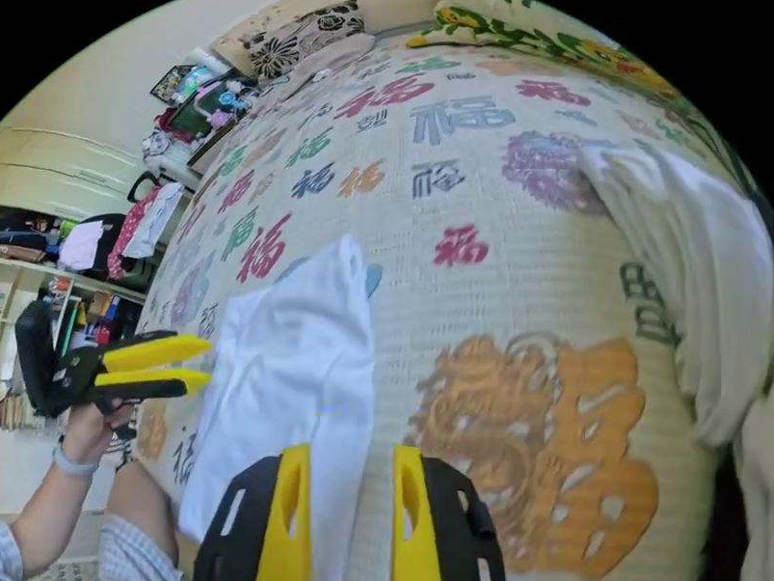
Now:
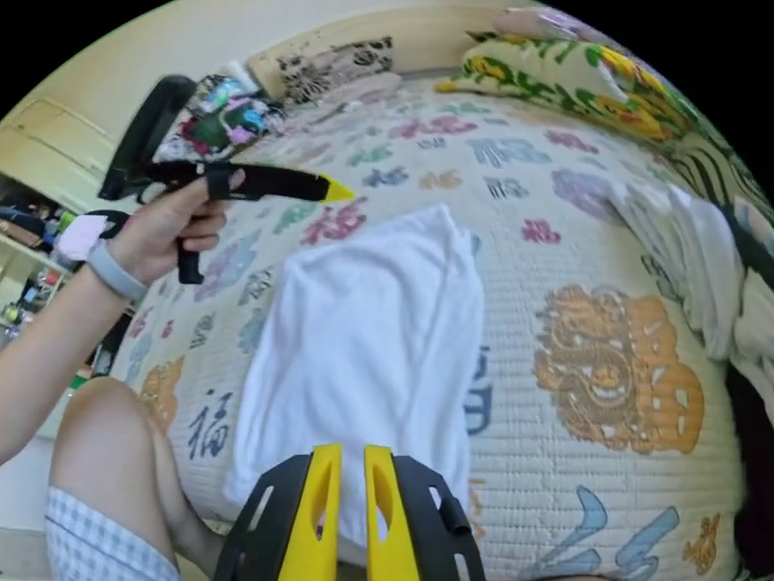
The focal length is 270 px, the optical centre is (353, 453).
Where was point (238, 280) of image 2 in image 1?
[196, 315]
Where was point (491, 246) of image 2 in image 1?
[390, 281]
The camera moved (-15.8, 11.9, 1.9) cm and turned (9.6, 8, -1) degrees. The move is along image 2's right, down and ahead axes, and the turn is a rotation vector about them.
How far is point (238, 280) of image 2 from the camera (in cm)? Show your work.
In image 1: (196, 315)
Lens distortion: too large to triangulate
Depth ≈ 42.5 cm
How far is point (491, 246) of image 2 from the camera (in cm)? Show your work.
In image 1: (390, 281)
Lens distortion: too large to triangulate
Depth ≈ 24.1 cm
